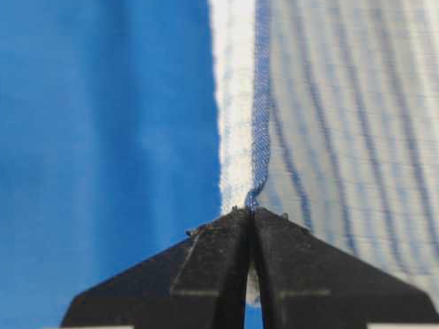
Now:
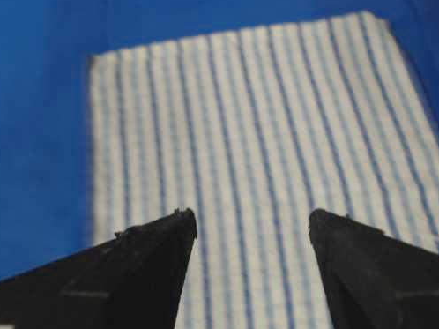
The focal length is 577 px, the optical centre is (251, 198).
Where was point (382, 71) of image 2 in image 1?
out of view
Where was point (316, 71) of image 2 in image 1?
out of view
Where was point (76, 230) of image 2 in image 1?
[89, 47]
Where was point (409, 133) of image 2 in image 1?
out of view
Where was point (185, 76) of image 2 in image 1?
out of view
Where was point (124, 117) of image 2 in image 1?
out of view
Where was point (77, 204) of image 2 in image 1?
[87, 13]
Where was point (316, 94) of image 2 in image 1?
out of view
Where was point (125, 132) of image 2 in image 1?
out of view
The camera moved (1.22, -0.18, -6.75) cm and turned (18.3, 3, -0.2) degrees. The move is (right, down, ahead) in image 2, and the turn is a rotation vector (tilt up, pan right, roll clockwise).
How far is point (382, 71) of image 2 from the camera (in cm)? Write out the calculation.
Match in image 1: out of view, so can't triangulate
Estimated depth ≈ 45.5 cm
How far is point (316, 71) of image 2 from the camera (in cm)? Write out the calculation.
Match in image 1: out of view, so can't triangulate
Estimated depth ≈ 45.7 cm
